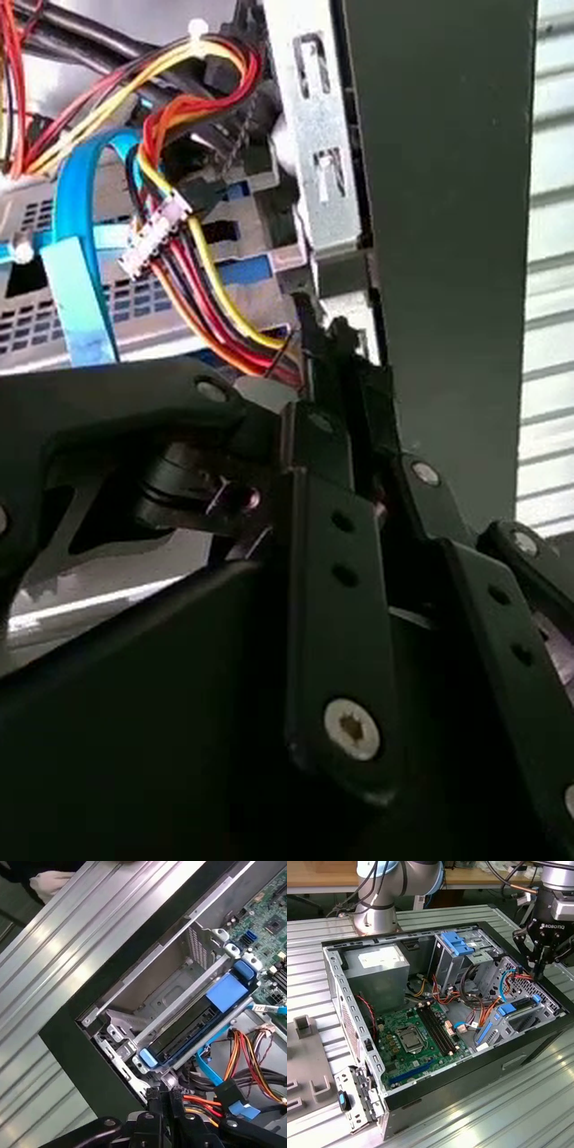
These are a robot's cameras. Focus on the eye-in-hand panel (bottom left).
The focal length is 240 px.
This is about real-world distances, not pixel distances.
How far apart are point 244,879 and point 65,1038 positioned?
25.8cm

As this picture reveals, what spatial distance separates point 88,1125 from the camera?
0.336ft

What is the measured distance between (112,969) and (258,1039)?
0.678 ft

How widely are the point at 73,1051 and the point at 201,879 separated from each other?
0.574 feet

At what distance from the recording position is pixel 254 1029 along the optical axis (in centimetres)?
30.9

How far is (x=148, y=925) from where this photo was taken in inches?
7.62

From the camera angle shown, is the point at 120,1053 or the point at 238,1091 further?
the point at 120,1053

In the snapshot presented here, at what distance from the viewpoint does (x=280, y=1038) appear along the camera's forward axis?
0.999 feet

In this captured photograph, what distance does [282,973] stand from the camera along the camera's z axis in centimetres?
29.9

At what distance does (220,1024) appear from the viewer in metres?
0.196

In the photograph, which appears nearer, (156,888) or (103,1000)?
(103,1000)

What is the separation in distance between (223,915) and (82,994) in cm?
21.6

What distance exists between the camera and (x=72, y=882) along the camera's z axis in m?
0.426

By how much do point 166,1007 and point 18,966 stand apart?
0.287m

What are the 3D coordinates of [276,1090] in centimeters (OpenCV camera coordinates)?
(16.7, 10.8, 29.1)

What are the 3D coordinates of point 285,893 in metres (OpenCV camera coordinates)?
(0.191, -0.150, 0.314)

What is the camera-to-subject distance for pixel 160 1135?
0.095m

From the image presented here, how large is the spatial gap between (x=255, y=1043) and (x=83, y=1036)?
212mm

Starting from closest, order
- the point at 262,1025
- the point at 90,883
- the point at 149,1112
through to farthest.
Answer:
the point at 149,1112 < the point at 262,1025 < the point at 90,883

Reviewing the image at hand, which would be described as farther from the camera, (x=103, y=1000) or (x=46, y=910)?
(x=46, y=910)

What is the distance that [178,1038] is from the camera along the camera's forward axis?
197mm

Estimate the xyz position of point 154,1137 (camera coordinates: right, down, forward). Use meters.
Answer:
(0.004, 0.053, 0.093)

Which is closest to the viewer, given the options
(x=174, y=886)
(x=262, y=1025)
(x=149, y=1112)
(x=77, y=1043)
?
(x=149, y=1112)
